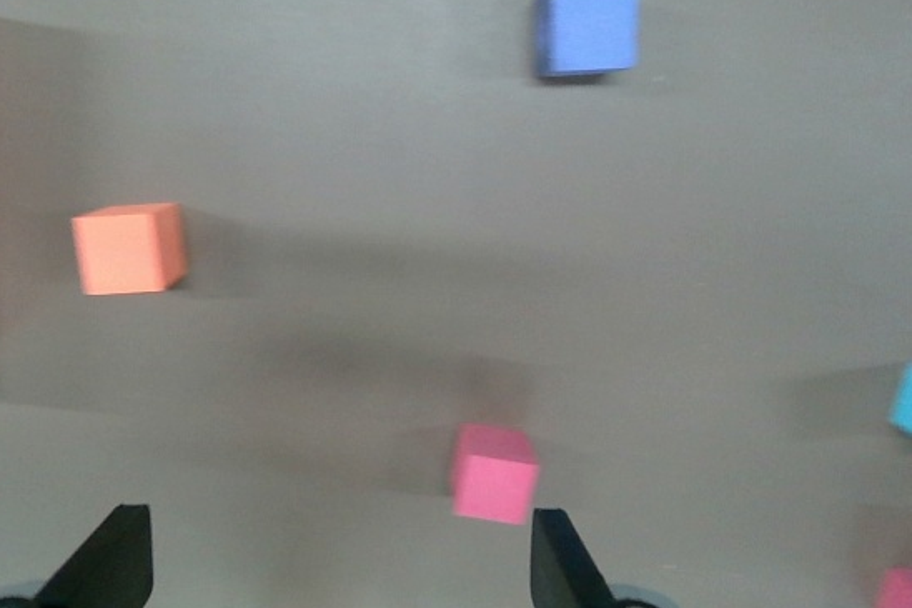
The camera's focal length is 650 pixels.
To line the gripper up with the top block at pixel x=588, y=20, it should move 6.0 inches to the right and 8.5 inches up.
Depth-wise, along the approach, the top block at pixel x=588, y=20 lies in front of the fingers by 12.0 inches.
